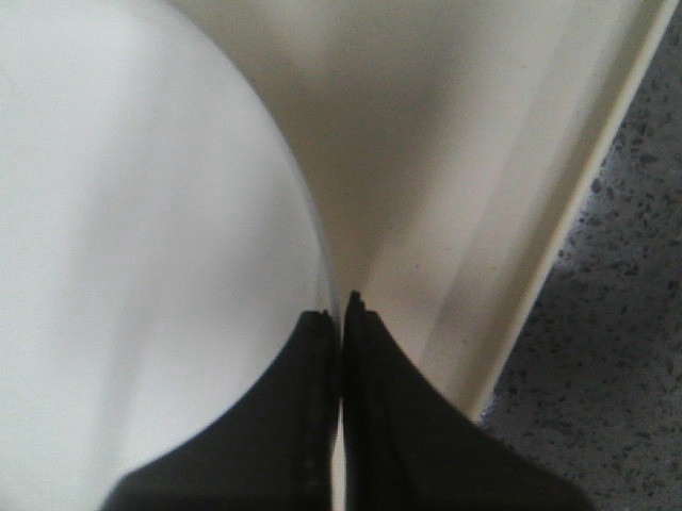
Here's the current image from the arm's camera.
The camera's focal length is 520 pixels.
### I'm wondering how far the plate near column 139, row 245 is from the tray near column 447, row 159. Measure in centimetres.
9.6 centimetres

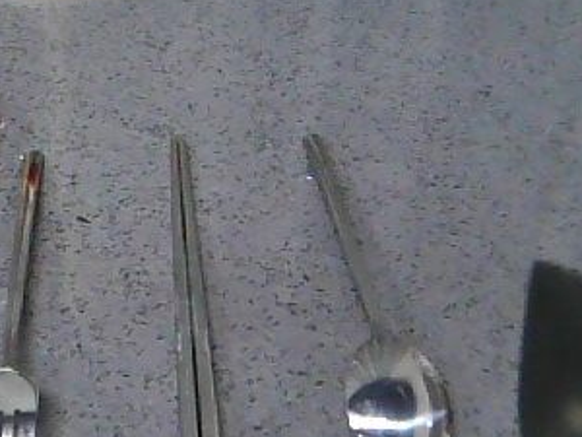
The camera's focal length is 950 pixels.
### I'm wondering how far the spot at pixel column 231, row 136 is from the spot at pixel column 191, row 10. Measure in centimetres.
12.6 centimetres

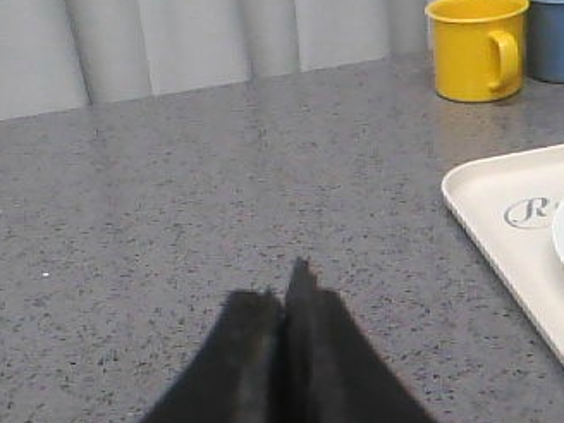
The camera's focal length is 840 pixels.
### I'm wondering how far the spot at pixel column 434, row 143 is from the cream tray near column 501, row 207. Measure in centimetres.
10.9 centimetres

